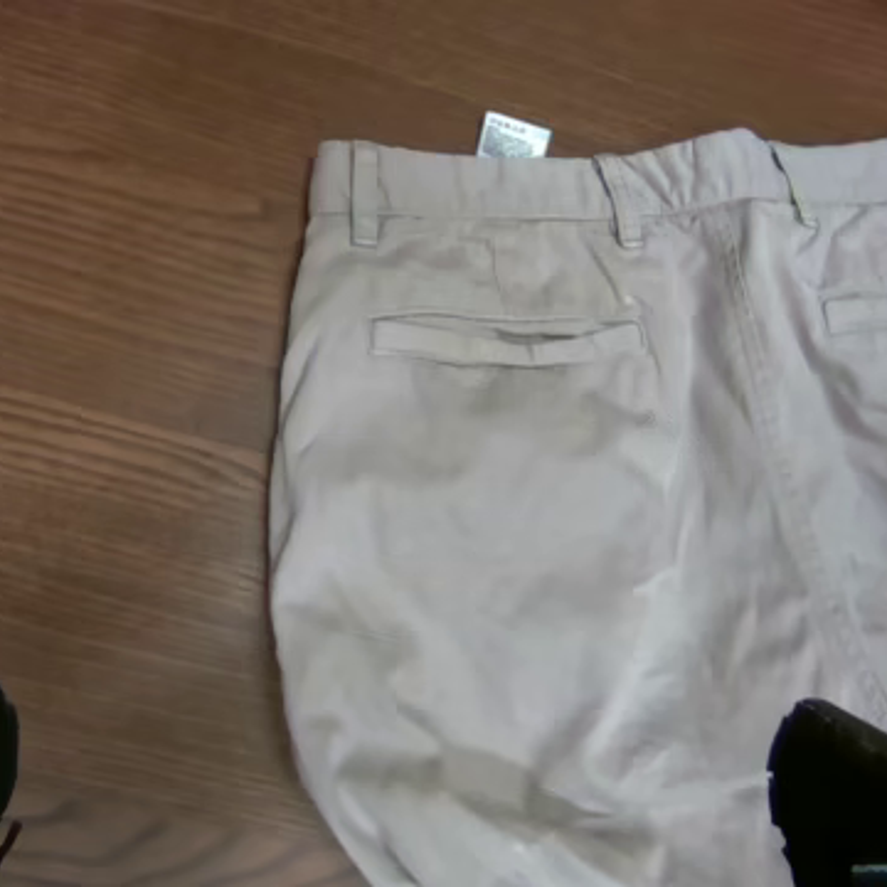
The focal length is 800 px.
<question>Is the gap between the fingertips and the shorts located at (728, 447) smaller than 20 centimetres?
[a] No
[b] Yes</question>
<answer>[a]</answer>
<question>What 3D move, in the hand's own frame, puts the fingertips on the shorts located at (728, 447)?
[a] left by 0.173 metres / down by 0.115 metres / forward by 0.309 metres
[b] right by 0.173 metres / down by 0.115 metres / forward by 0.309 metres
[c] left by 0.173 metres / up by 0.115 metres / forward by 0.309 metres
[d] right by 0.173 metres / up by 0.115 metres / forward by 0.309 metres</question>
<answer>[b]</answer>
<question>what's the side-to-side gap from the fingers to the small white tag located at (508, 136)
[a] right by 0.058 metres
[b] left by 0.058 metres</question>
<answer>[a]</answer>
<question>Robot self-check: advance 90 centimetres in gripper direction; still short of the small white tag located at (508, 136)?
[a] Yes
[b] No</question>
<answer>[b]</answer>
